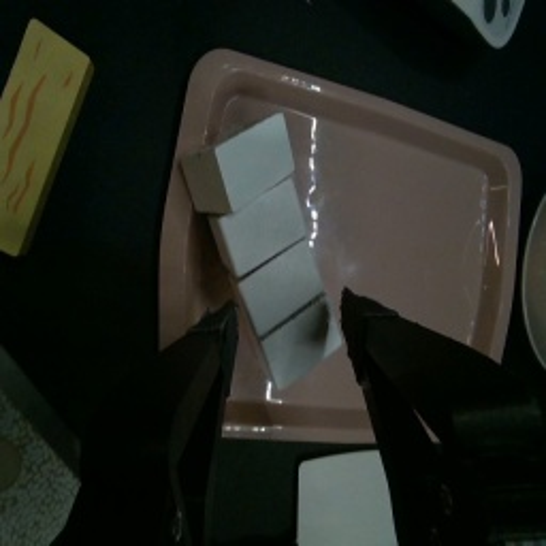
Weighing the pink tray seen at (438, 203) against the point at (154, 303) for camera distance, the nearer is the point at (154, 303).
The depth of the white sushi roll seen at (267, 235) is 15.1 cm.
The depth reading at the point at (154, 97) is 17.4 cm.
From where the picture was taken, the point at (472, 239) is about 22.9 cm away.
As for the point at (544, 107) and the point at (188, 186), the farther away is the point at (544, 107).
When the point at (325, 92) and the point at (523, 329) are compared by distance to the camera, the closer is the point at (325, 92).
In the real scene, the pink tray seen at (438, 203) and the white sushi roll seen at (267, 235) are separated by 13.4 cm, point to point.
